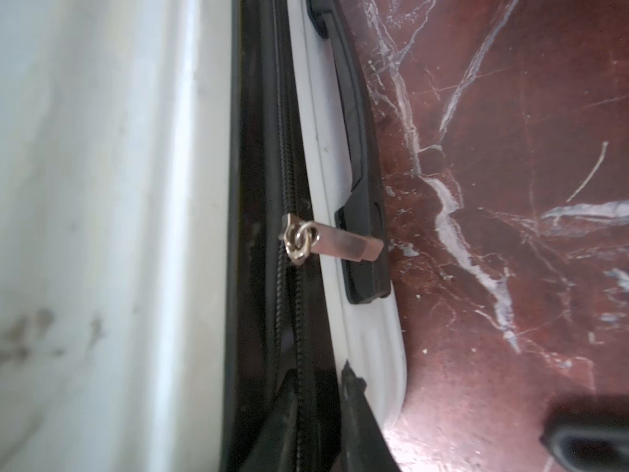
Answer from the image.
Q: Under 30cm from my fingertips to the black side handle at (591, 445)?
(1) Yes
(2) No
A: 1
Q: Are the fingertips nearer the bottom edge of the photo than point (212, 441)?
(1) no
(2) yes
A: 1
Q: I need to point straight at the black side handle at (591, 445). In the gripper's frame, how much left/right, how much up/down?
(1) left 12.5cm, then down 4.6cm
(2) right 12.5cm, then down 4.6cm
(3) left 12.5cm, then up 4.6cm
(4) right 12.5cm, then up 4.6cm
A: 2
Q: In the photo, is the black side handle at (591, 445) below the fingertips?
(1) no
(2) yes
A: 2
